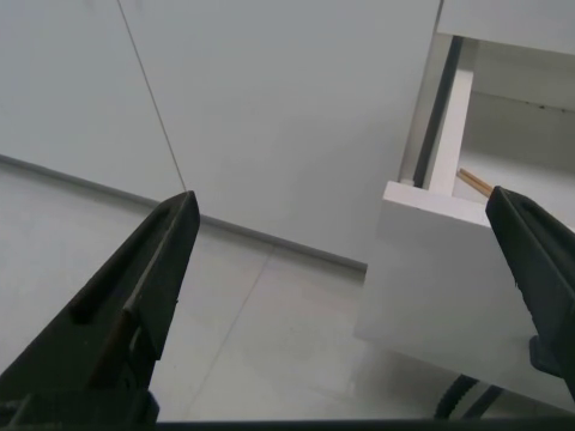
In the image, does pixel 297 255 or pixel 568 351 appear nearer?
pixel 568 351

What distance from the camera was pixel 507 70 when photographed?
0.536 metres

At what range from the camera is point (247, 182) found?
25.67 inches

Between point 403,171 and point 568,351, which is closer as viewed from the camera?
point 568,351

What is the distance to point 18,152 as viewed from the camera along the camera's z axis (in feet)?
2.840

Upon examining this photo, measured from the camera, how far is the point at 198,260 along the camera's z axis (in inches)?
32.43

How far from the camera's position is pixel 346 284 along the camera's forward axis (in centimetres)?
76.0

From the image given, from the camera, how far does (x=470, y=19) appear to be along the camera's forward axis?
358 millimetres

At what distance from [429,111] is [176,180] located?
462 millimetres

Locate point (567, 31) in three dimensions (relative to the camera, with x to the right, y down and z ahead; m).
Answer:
(0.252, -0.166, 0.332)

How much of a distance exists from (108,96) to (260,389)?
0.534 meters

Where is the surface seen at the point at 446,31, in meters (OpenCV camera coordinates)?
(0.156, -0.182, 0.374)

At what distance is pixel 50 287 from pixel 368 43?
2.448ft

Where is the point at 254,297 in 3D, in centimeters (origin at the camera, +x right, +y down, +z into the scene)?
(-6.4, 15.8, 75.8)

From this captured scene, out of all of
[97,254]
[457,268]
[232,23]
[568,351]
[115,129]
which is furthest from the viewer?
[97,254]

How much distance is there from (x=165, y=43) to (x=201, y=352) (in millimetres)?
500

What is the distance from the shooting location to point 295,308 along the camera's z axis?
2.413ft

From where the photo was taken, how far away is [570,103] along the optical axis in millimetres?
534

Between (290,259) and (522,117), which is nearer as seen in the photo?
(522,117)

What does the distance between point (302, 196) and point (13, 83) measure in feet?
1.763

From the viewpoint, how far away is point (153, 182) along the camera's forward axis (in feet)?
2.467

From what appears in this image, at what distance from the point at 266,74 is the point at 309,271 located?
41.5 cm

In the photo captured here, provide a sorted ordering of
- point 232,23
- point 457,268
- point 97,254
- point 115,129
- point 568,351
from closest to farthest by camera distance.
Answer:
point 568,351, point 457,268, point 232,23, point 115,129, point 97,254
